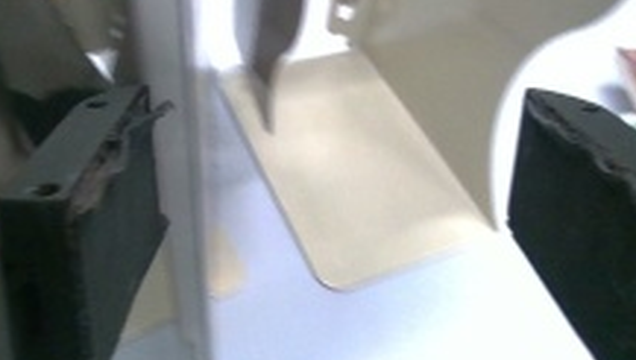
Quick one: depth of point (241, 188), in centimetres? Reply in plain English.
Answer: From the lens, point (241, 188) is about 28.6 centimetres away.
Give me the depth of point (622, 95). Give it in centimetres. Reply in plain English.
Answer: Seen from the camera, point (622, 95) lies at a depth of 36.0 centimetres.
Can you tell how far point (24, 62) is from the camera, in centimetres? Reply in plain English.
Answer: The z-distance from the camera to point (24, 62) is 21.7 centimetres.
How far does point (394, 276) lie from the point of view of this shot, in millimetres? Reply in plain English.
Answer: The distance between the lens and point (394, 276) is 266 millimetres.
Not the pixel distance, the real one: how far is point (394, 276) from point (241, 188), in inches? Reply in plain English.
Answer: Point (241, 188) lies at a distance from point (394, 276) of about 3.1 inches.
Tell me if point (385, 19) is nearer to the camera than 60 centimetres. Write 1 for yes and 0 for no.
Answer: 1
